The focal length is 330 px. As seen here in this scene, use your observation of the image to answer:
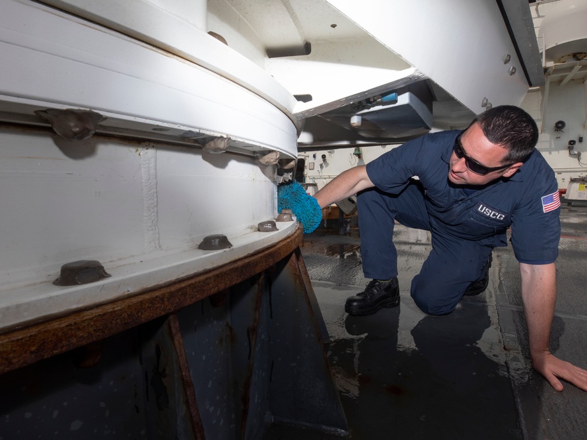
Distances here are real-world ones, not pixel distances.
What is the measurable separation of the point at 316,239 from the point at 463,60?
2745mm

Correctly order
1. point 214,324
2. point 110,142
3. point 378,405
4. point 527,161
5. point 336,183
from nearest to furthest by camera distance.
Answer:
point 110,142
point 214,324
point 378,405
point 527,161
point 336,183

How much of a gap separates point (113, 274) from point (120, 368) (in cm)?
19

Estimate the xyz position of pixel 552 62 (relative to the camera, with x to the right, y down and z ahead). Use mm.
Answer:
(5662, -3457, 7338)

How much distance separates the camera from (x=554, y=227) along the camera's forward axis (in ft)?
4.02

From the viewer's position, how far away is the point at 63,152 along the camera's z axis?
1.55 ft

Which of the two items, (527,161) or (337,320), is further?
(337,320)

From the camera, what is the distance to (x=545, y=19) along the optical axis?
6.11 meters

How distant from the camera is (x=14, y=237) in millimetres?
431

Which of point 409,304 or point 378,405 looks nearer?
point 378,405

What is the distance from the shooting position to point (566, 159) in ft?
28.0

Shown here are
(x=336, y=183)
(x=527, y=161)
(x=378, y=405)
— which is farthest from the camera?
(x=336, y=183)

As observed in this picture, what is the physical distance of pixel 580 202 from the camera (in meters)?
7.50

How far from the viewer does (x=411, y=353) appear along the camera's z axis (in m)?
1.30

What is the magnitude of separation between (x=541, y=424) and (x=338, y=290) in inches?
45.5

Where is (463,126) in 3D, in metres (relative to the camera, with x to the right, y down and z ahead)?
(1.22, -0.67, 2.40)

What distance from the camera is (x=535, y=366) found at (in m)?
1.18

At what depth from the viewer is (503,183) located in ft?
4.39

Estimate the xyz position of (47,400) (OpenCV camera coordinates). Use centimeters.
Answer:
(-35, 25, 46)

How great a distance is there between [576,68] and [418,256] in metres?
8.09

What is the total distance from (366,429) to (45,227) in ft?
3.08

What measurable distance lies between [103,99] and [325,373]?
0.80 metres

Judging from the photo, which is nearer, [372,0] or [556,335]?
[372,0]
